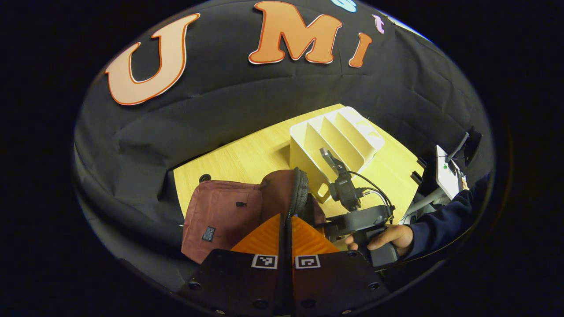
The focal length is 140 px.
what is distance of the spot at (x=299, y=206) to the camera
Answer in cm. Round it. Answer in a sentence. The camera sees the spot at (x=299, y=206) at a depth of 15 centimetres.
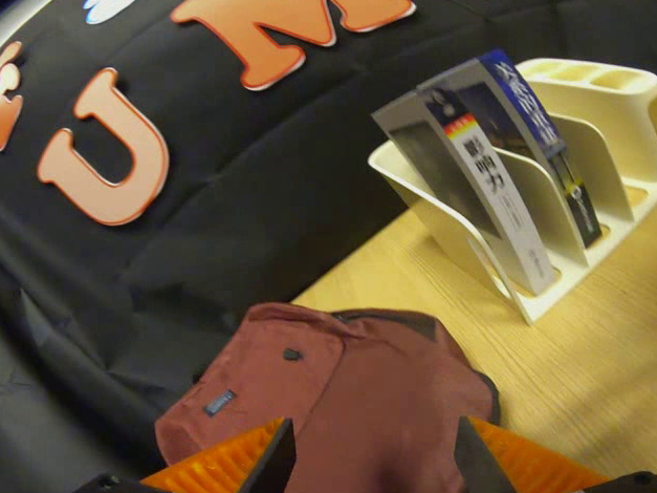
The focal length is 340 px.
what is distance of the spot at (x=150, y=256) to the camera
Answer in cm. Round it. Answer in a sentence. The camera sees the spot at (x=150, y=256) at a depth of 61 centimetres.
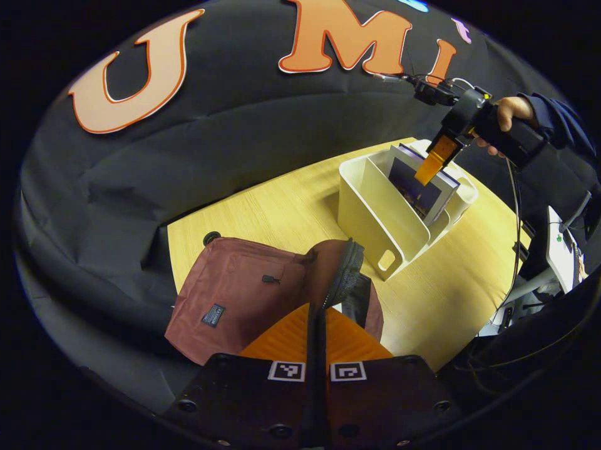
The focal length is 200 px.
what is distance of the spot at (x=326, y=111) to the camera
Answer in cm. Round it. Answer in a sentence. The camera sees the spot at (x=326, y=111) at a depth of 46 centimetres.
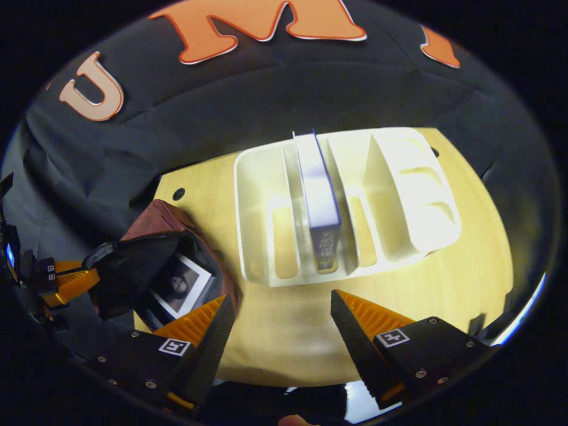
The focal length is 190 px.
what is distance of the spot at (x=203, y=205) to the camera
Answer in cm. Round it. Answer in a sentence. The camera sees the spot at (x=203, y=205) at a depth of 52 centimetres.
